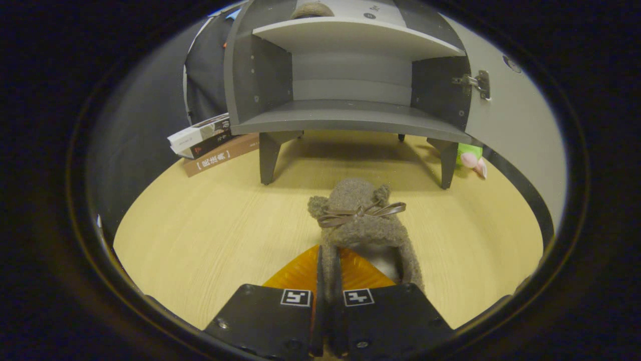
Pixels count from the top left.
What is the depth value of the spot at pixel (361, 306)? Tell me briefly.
56 millimeters.

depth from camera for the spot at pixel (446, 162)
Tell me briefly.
241 millimeters, roughly.

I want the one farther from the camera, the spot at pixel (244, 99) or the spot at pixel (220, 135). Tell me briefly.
The farther one is the spot at pixel (220, 135).

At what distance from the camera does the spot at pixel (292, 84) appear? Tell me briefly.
It's about 374 millimeters away.

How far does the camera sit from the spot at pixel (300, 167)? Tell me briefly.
Estimated at 334 millimeters.

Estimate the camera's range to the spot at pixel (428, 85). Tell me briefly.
Approximately 251 millimeters.

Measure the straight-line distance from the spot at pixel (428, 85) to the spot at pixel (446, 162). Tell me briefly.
approx 217 millimeters

